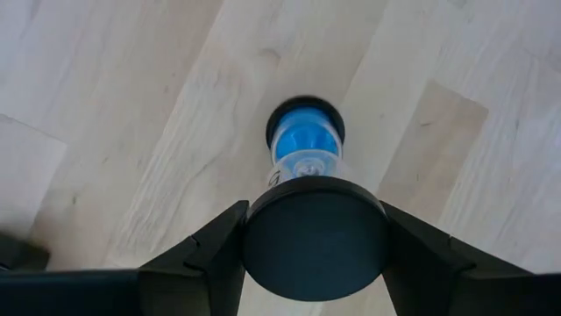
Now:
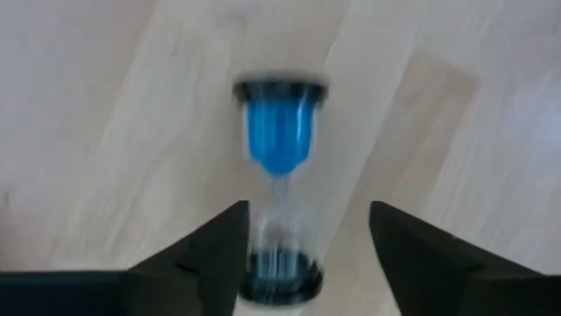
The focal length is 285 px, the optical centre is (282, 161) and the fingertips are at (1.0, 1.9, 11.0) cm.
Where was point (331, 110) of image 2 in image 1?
[350, 136]
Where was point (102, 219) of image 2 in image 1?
[150, 222]
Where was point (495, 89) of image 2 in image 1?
[505, 120]
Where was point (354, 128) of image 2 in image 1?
[370, 153]
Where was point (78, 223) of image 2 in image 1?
[129, 226]
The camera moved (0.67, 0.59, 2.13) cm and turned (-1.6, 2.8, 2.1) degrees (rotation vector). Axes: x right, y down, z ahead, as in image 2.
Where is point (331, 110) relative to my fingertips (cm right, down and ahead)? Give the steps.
Same point in image 1: (350, 136)
Lens distortion: small
Corrected for the turn = (350, 136) rotated by (1.6, -2.8, -2.1) degrees = (335, 126)
Parallax in y = 126 − 110 = 16 px
Pixels from centre = 126 − 161 = -35 px
Depth = (focal length × move down − pixels from centre × move ahead) ÷ parallax = (285 × 0.59 − (-35) × 2.13) ÷ 16 = (168.15 − (-74.55)) ÷ 16 = 242.7 ÷ 16 = 15.2 cm
Right of the camera = (x − centre x) × depth ÷ focal length = (331 − 282) × 15.2 ÷ 285 = 2.6 cm
Down from the camera = (y − centre y) × depth ÷ focal length = (110 − 161) × 15.2 ÷ 285 = -2.7 cm
From the fingertips = (right, down, depth) − fingertips = (2.6, -2.7, 15.2) − (1.0, 1.9, 11.0) = (1.6, -4.6, 4.2) cm
Is that point where the fingertips would close? no
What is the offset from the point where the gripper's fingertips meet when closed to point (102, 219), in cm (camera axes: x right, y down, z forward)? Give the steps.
Same point in image 1: (150, 222)
Lens distortion: small
Corrected for the turn = (150, 222) rotated by (1.6, -2.8, -2.1) degrees = (136, 220)
Parallax in x = 136 − 102 = 34 px
Pixels from centre = 136 − 282 = -146 px
Depth = (focal length × move right − pixels from centre × move ahead) ÷ parallax = (285 × 0.67 − (-146) × 2.13) ÷ 34 = (190.95 − (-310.98)) ÷ 34 = 501.93 ÷ 34 = 14.8 cm
Right of the camera = (x − centre x) × depth ÷ focal length = (102 − 282) × 14.8 ÷ 285 = -9.3 cm
Down from the camera = (y − centre y) × depth ÷ focal length = (219 − 161) × 14.8 ÷ 285 = 3.0 cm
From the fingertips = (right, down, depth) − fingertips = (-9.3, 3.0, 14.8) − (1.0, 1.9, 11.0) = (-10.3, 1.1, 3.8) cm
Is that point where the fingertips would close? no
